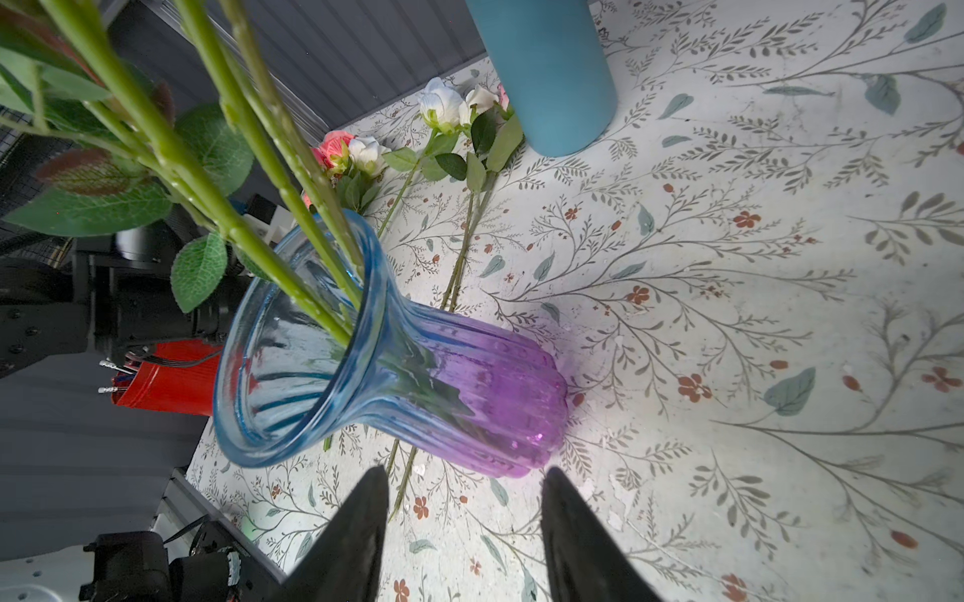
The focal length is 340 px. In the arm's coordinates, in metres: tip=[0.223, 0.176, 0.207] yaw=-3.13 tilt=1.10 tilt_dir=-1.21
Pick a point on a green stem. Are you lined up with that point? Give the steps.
Green stem: pixel (175, 157)
Going straight down, the gripper lands at: (616, 495)
Gap right in the picture ≈ -0.023 m
Gap up in the picture ≈ 0.059 m
Picture right, in the arm's axes = (cos(yaw), sin(yaw)) = (cos(-3.13), sin(-3.13)) = (-1.000, -0.012)
Picture up, in the arm's axes = (-sin(yaw), cos(yaw)) = (0.012, -1.000)
Move = gap right · picture right + gap up · picture up = -0.023 · (-1.000, -0.012) + 0.059 · (0.012, -1.000) = (0.024, -0.059) m
New position = tip + move = (0.223, 0.176) + (0.024, -0.059) = (0.247, 0.117) m
Length of the move = √(0.024² + (-0.059)²) = 0.064 m
Lined up (within 0.02 m)? 0.064 ≥ 0.02, so no
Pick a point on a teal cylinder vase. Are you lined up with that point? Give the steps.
Teal cylinder vase: pixel (540, 38)
Going straight down, the gripper lands at: (616, 495)
Gap right in the picture ≈ 0.036 m (as if seen from straight overhead; perspective puts the point's pixel left of the landing spot)
Gap up in the picture ≈ 0.300 m
Picture right, in the arm's axes = (cos(yaw), sin(yaw)) = (cos(-3.13), sin(-3.13)) = (-1.000, -0.012)
Picture up, in the arm's axes = (-sin(yaw), cos(yaw)) = (0.012, -1.000)
Move = gap right · picture right + gap up · picture up = 0.036 · (-1.000, -0.012) + 0.300 · (0.012, -1.000) = (-0.032, -0.300) m
New position = tip + move = (0.223, 0.176) + (-0.032, -0.300) = (0.191, -0.124) m
Length of the move = √((-0.032)² + (-0.300)²) = 0.302 m
Lined up (within 0.02 m)? 0.302 ≥ 0.02, so no
